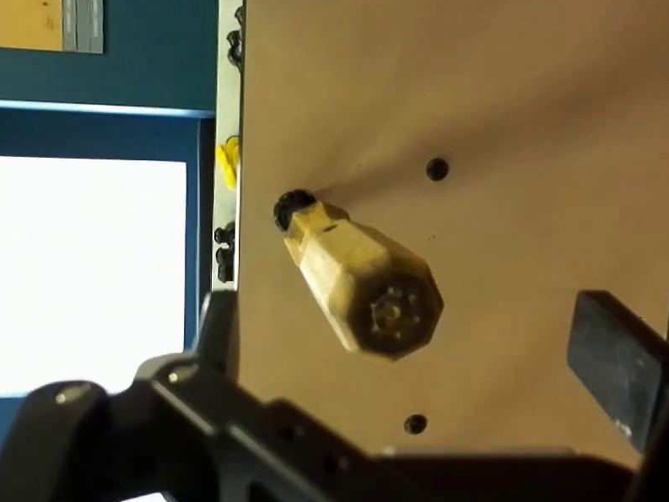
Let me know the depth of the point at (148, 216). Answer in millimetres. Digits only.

2827

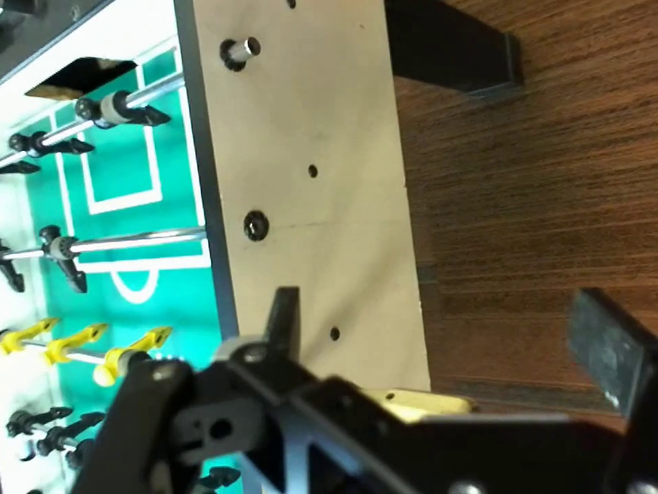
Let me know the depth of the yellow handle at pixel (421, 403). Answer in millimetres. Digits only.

345

